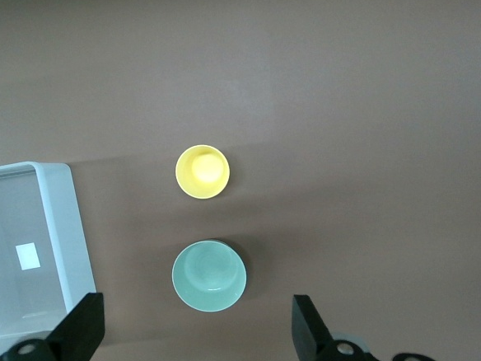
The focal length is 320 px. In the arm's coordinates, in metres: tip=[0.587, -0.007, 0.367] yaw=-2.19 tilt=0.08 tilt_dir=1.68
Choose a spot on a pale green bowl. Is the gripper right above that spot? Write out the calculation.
Pale green bowl: pixel (209, 274)
Where the gripper would land: (228, 183)
Offset right in the picture: about -0.035 m
Offset up in the picture: about -0.158 m
Picture right, in the arm's axes = (cos(yaw), sin(yaw)) = (cos(-2.19), sin(-2.19)) = (-0.580, -0.814)
Picture up, in the arm's axes = (-sin(yaw), cos(yaw)) = (0.814, -0.580)
Move = offset right * picture right + offset up * picture up = -0.035 * (-0.580, -0.814) + (-0.158) * (0.814, -0.580) = (-0.108, 0.120) m
Target = tip + move = (0.587, -0.007) + (-0.108, 0.120) = (0.479, 0.113) m
Length of the move = sqrt((-0.108)^2 + 0.120^2) = 0.161 m
Lined up (within 0.02 m)? 0.161 >= 0.02, so no
